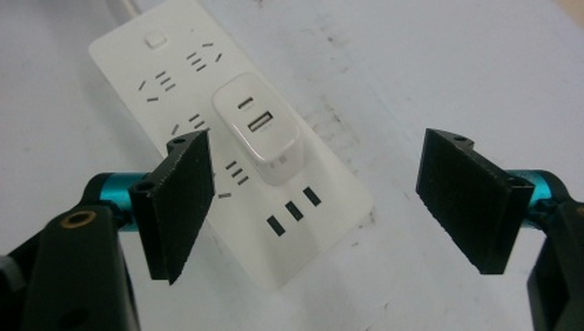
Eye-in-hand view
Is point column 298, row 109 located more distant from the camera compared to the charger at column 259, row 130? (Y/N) Y
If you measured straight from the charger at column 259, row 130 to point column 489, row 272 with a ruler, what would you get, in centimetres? 14.3 centimetres
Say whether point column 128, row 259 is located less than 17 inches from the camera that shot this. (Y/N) Y
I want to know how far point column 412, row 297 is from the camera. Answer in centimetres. 19.3 centimetres
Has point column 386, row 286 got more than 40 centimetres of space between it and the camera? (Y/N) N
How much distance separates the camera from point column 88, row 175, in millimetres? 212 millimetres
